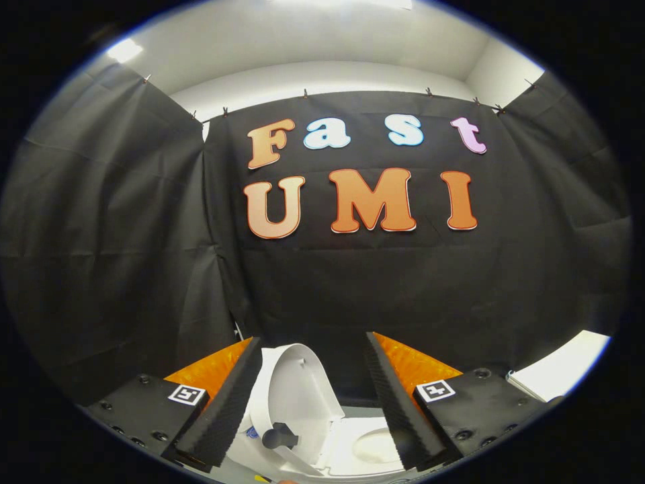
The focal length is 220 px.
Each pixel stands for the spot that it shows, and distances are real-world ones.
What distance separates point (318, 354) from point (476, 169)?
130.1cm

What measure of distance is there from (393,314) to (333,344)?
0.316 m

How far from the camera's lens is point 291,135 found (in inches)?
41.27

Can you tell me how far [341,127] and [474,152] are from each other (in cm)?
71.6

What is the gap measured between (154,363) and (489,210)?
5.743 ft

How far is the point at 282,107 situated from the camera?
3.547 feet

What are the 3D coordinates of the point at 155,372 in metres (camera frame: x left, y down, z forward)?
(0.754, 0.666, 0.597)

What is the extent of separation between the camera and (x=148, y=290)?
0.707m

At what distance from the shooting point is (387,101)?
37.95 inches

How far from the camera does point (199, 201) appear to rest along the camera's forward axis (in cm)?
105.5

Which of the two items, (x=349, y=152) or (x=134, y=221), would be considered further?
(x=349, y=152)

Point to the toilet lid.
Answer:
(298,390)

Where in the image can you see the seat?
(373,446)

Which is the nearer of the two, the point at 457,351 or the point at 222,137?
the point at 457,351

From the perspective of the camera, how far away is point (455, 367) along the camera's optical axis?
2.494 feet

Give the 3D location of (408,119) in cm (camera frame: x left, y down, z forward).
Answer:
(-46.1, -74.6, 93.4)

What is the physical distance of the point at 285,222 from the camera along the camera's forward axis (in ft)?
3.295

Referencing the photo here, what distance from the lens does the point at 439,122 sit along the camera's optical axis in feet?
2.959

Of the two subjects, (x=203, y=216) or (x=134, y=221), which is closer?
(x=134, y=221)
